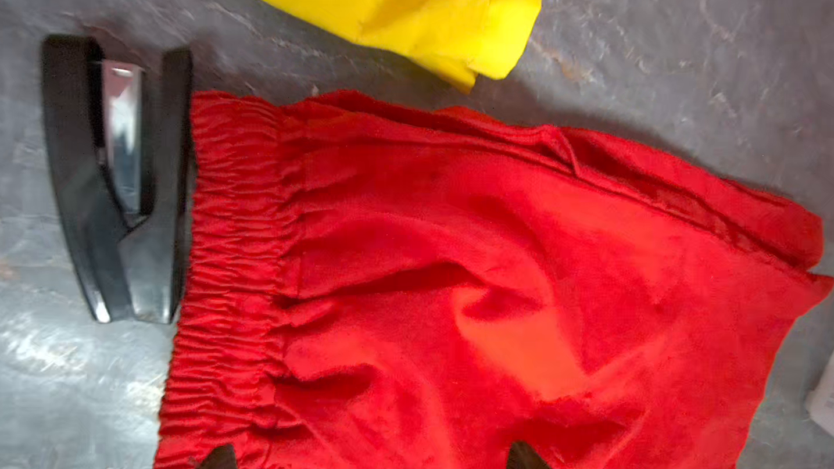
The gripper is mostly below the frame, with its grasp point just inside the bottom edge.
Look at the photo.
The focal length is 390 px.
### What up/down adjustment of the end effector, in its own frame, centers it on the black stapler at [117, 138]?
Shift 5.4 cm up.

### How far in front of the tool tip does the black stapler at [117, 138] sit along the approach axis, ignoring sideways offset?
Still 8.9 cm.

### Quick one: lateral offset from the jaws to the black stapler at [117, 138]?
It comes to 9.4 cm to the left.

